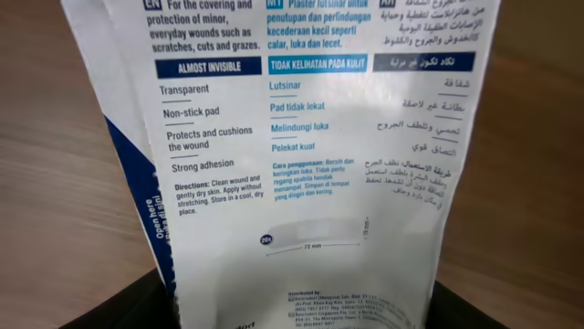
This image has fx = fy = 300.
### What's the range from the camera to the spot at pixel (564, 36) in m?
It's about 0.316 m away.

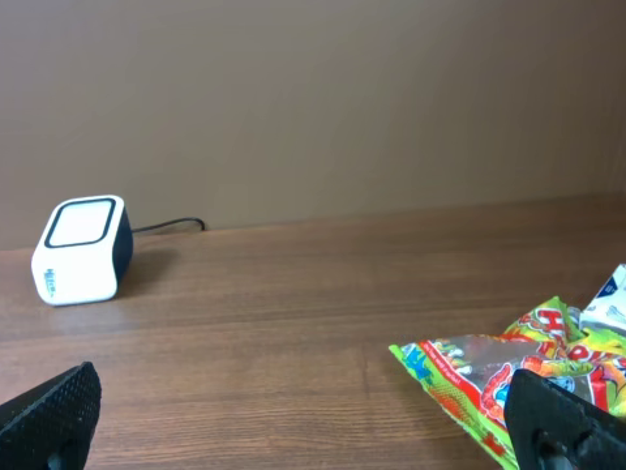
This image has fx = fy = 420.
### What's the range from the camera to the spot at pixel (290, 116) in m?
It's about 0.571 m away.

